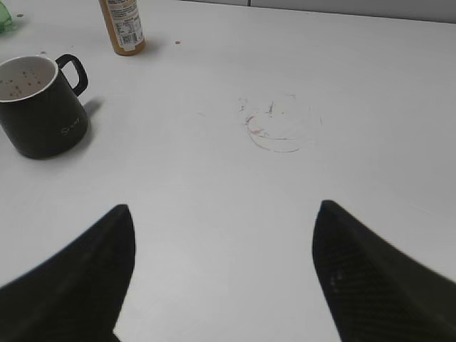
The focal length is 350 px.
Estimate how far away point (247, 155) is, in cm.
41.1
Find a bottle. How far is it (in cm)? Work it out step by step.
Location: (121, 13)
Edges: (108, 29), (140, 22)
Apparent size = √((140 - 108)² + (29 - 22)²) = 33 px
Real size ≈ 4.8 cm
Depth = focal length × real size / apparent size = 350 × 4.8 / 33 = 50.9 cm
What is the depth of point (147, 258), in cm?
33.4
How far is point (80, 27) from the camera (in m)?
0.596
